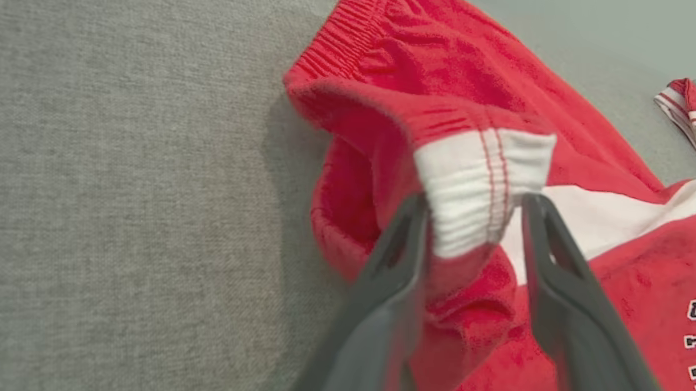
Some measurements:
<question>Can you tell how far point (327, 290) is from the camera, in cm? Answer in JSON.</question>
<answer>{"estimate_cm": 14.8}</answer>
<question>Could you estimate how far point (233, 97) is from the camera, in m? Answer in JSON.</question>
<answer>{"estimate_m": 0.177}</answer>
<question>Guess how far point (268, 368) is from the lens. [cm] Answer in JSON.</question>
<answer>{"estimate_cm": 12.9}</answer>
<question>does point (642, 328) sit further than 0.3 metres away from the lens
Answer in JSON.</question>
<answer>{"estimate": false}</answer>
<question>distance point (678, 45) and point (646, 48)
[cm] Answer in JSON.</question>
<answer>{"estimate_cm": 8.6}</answer>
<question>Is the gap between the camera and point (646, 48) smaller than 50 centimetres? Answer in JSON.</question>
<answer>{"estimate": false}</answer>
